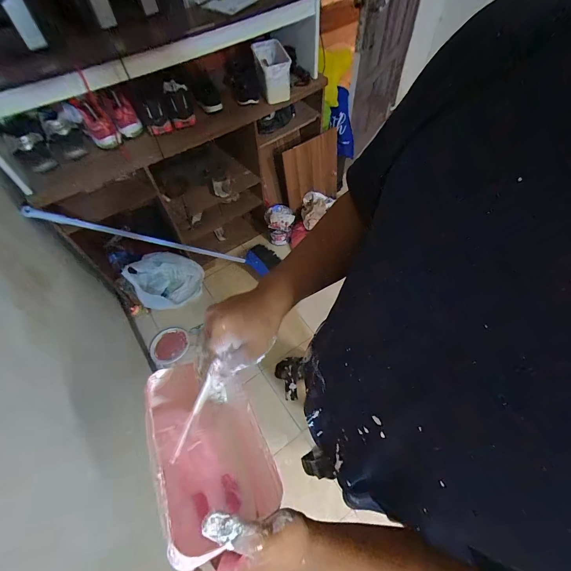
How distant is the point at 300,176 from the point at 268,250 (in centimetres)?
43.1

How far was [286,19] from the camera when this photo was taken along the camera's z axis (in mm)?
1068

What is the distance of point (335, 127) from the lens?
1.614 meters

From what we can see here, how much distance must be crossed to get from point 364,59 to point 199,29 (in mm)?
1063

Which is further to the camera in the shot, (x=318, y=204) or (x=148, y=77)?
(x=318, y=204)

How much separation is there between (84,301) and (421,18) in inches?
105.41

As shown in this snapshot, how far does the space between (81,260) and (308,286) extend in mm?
1174

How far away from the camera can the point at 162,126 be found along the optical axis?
3.577 ft

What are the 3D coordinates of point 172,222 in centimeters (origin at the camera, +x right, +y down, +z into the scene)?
(-52.8, -29.3, 140.8)

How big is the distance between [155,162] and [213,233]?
520 millimetres

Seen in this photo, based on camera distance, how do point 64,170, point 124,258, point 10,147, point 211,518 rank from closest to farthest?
point 211,518 → point 10,147 → point 64,170 → point 124,258

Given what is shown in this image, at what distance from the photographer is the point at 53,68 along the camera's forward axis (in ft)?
2.878

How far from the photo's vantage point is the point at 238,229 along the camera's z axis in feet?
5.419

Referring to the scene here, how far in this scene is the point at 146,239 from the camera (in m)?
1.193

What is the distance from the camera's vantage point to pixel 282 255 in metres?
1.627

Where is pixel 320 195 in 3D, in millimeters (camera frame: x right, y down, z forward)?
(193, -491, 1634)

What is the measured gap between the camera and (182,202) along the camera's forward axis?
4.356 ft

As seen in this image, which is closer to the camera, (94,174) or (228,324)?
(228,324)

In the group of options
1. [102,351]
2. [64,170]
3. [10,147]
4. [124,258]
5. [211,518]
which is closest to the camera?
[211,518]

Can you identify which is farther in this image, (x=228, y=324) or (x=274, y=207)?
(x=274, y=207)

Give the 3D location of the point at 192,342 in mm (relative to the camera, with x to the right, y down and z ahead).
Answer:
(-431, 262, 1390)

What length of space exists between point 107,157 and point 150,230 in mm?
397

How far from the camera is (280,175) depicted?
5.028 ft
